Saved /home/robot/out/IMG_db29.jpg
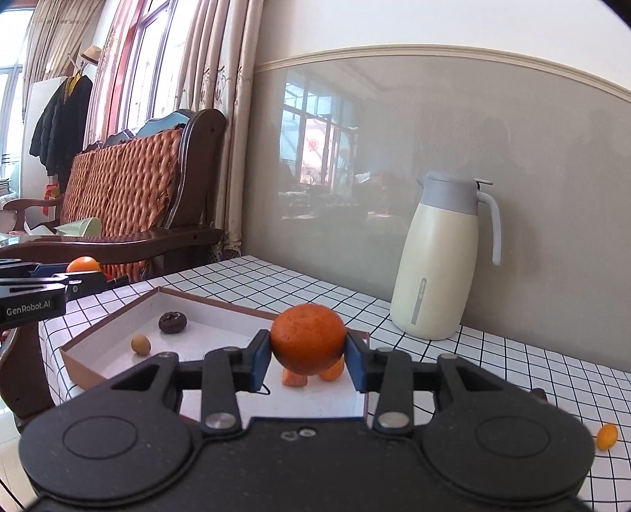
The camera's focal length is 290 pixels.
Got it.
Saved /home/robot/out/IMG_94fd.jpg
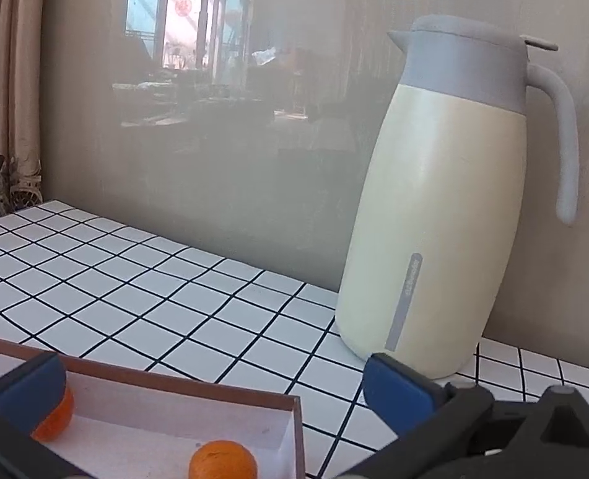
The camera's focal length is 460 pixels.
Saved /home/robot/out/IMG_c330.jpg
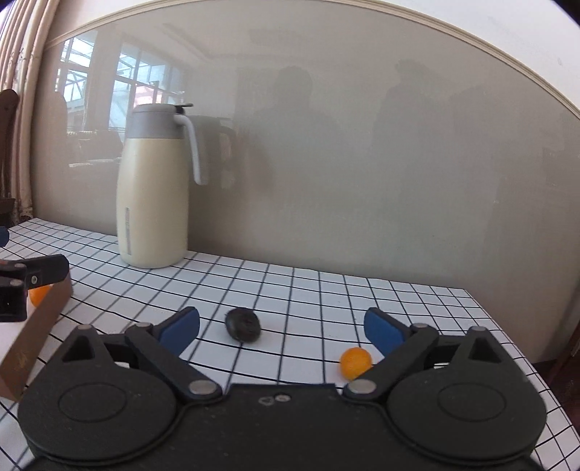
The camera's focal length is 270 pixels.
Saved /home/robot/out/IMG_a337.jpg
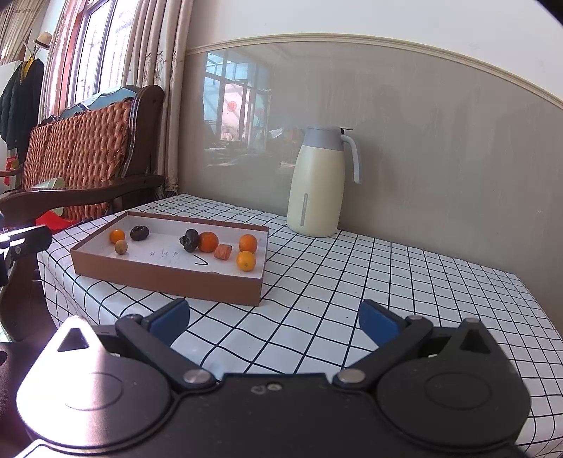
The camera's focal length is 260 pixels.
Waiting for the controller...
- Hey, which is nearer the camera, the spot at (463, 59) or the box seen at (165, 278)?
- The box seen at (165, 278)
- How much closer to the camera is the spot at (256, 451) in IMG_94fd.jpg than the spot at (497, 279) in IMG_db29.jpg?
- 237mm
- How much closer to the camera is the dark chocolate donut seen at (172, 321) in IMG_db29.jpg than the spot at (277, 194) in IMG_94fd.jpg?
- 123mm
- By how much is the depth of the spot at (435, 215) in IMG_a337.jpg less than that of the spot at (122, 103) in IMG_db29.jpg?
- 919mm
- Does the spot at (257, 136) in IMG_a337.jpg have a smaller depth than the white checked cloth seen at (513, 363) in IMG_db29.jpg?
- Nope
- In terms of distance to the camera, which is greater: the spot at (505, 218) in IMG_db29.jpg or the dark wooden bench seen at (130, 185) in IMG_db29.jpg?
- The dark wooden bench seen at (130, 185) in IMG_db29.jpg
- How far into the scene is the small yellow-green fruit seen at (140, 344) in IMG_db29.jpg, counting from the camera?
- 322mm
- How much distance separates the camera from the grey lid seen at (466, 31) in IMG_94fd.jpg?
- 281mm
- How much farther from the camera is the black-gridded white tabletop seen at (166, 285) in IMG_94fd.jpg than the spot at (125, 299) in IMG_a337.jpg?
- 96mm
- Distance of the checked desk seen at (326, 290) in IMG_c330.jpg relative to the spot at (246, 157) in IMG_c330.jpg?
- 278mm
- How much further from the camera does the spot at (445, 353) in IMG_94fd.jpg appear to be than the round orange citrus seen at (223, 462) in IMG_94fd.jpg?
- 143mm
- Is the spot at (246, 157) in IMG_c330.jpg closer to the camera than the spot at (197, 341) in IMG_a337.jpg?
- Nope
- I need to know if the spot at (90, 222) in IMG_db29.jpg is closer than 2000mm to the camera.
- Yep
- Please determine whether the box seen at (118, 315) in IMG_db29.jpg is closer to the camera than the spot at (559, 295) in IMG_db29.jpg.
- Yep
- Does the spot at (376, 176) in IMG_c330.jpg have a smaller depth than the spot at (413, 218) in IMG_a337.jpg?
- Yep
